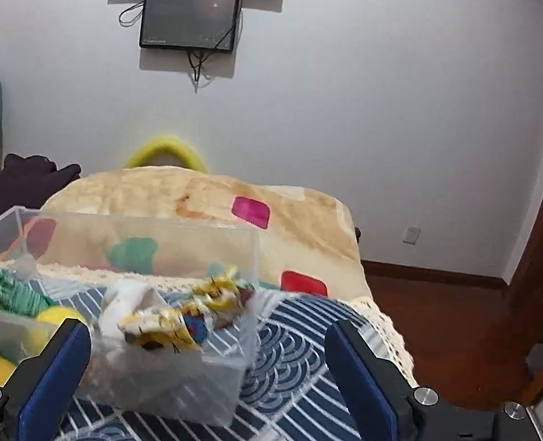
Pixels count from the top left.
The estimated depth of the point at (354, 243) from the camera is 2.6 ft.
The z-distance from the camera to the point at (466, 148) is 5.2 ft.
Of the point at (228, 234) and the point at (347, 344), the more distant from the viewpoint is the point at (228, 234).
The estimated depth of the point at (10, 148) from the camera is 4.6 ft.
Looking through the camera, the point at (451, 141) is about 5.1 ft away.
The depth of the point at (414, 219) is 5.7 ft.
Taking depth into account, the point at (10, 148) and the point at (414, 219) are 7.0 ft apart.
